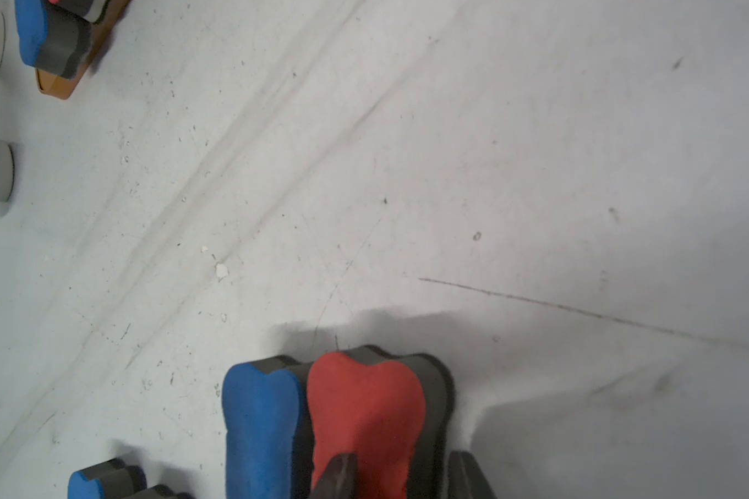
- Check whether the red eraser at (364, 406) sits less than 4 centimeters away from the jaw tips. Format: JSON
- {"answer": true}
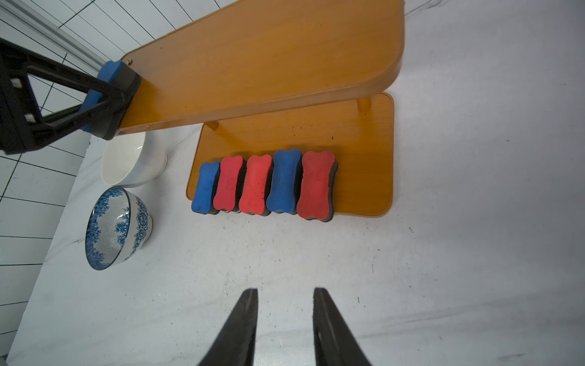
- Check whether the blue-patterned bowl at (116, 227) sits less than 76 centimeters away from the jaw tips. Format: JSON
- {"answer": true}
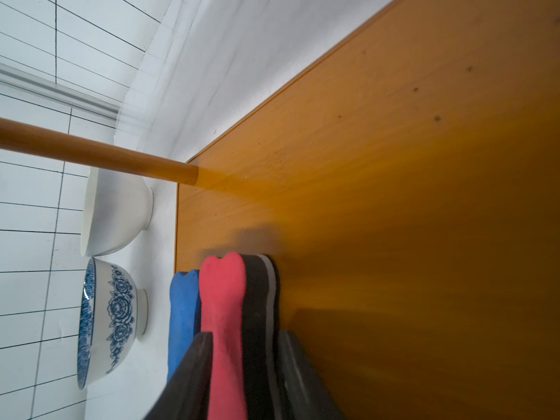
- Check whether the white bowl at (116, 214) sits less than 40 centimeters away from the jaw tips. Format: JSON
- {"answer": true}
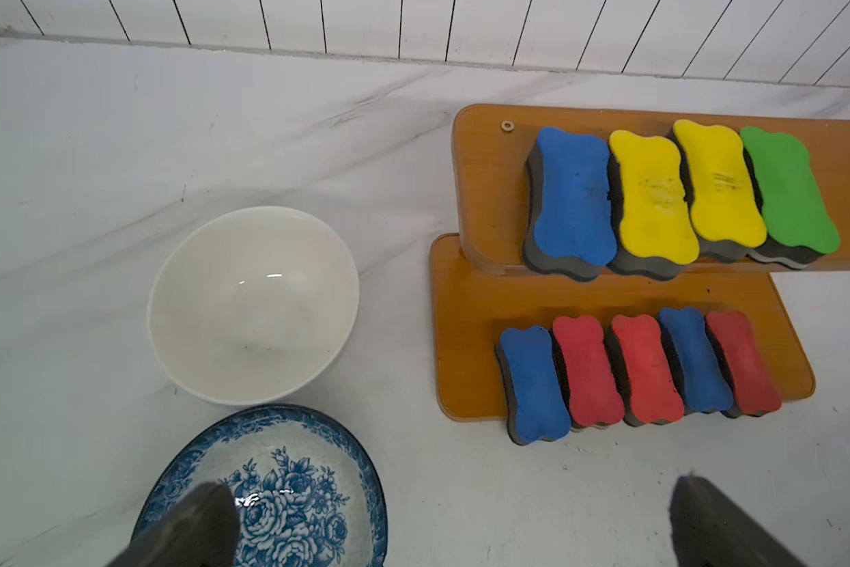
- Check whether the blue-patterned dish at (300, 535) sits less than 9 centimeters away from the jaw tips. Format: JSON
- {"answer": false}
